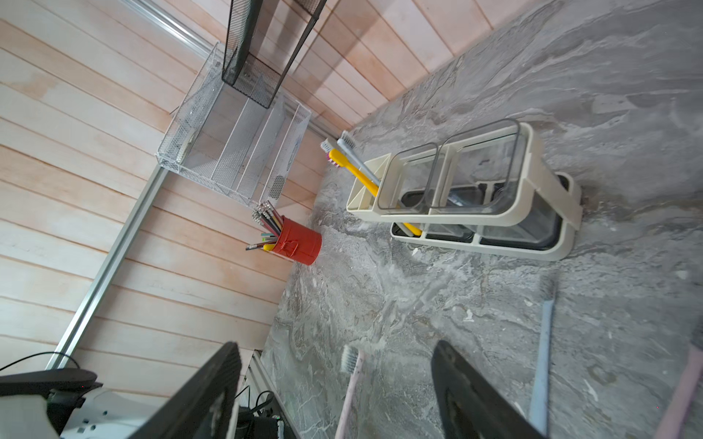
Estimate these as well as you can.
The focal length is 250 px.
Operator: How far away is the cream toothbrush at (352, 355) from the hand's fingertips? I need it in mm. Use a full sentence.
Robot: The Euclidean distance from the gripper fingertips to the cream toothbrush at (352, 355) is 358 mm.
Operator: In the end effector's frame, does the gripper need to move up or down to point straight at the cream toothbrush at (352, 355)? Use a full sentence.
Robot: In gripper coordinates, the vertical direction toward the cream toothbrush at (352, 355) is down.
